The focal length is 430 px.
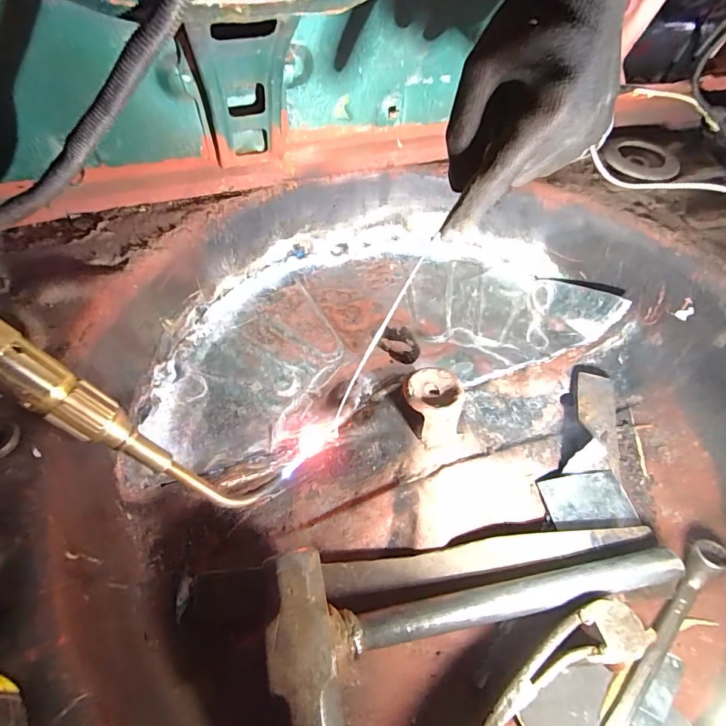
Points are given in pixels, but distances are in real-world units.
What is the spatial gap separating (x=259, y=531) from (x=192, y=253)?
0.922 ft

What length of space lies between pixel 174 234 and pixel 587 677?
532 millimetres

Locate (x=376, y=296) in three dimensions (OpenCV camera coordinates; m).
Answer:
(0.017, -0.086, 0.557)

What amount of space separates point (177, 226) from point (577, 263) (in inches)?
18.34

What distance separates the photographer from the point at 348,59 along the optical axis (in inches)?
15.22

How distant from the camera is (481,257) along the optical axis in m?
0.59

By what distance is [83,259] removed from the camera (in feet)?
1.29

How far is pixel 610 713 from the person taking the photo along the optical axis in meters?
0.32

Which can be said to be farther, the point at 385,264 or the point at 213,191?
the point at 385,264

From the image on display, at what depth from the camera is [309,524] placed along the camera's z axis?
39.7cm

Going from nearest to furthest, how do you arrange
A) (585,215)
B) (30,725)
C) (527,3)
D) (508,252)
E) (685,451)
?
(30,725), (527,3), (685,451), (585,215), (508,252)

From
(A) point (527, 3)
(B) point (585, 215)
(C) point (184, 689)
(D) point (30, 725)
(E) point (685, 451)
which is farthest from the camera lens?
(B) point (585, 215)

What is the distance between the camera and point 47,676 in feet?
0.70

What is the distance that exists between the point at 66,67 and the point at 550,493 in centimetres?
53.7

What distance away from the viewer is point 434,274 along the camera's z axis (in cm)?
58.4

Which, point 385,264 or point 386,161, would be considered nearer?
point 386,161

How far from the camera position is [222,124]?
1.224ft

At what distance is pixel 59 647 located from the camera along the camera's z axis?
0.745 ft

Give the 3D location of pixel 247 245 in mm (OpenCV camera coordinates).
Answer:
(-131, -133, 493)

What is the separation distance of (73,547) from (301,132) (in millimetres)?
395

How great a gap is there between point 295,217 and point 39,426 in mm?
341

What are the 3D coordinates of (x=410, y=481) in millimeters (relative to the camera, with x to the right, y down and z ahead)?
(44, 110, 396)

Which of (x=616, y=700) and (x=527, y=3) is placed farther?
(x=616, y=700)
